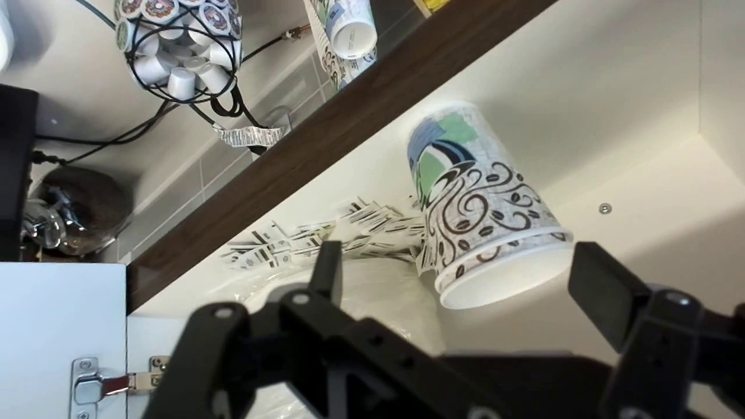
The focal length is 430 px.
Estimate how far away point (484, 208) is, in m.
0.247
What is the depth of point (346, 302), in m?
0.407
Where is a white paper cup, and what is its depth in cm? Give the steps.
Location: (350, 24)
Edge pixels: (326, 29), (375, 29)
Apparent span = 375 - 326 = 49 px
True span ≈ 6.3 cm
Distance from the camera = focal length × true span / apparent span = 430 × 6.3 / 49 = 55.3 cm
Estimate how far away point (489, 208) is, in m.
0.246
